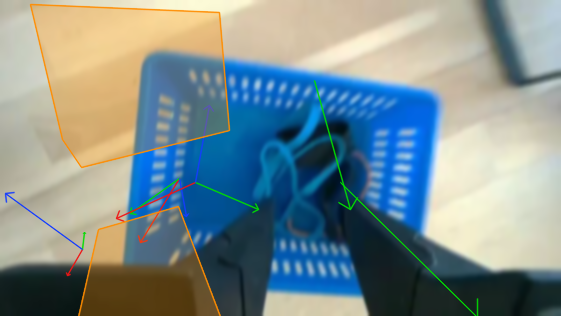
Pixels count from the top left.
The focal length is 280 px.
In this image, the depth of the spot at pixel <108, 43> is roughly 18.5 cm.
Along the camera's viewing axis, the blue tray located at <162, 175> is 15.9 cm out.
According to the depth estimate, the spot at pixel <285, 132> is 19.1 cm from the camera.
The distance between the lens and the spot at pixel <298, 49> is 19.8 cm.
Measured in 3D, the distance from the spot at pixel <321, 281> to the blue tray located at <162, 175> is 10.5 cm.
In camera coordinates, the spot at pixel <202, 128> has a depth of 19.2 cm.
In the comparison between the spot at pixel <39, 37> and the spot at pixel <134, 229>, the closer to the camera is the spot at pixel <134, 229>.
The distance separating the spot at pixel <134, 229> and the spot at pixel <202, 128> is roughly 7.9 cm.
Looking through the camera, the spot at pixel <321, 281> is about 15.3 cm away.
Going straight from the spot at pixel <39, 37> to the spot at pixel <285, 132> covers 16.9 cm.
